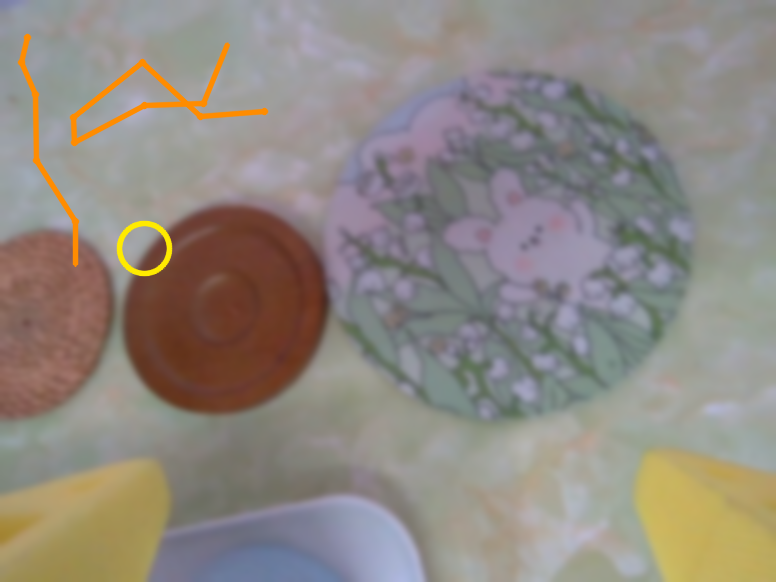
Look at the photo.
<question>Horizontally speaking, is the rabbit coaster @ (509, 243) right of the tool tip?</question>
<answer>Yes</answer>
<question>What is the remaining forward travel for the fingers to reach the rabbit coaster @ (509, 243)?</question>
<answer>0.152 m</answer>
